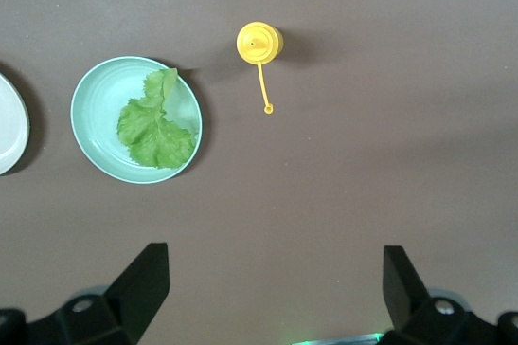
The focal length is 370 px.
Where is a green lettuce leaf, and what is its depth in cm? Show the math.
Location: (156, 142)
Opposite edges: (144, 89), (163, 166)
Span in the image = √((163 − 144)² + (166 − 89)²) = 79 px
Real span ≈ 12.4 cm
Depth = focal length × real span / span in the image = 370 × 12.4 / 79 = 58.1 cm
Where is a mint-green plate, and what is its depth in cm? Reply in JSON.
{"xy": [115, 81], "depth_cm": 55.6}
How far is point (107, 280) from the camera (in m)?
0.642
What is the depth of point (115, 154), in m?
0.581
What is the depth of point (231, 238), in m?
0.624
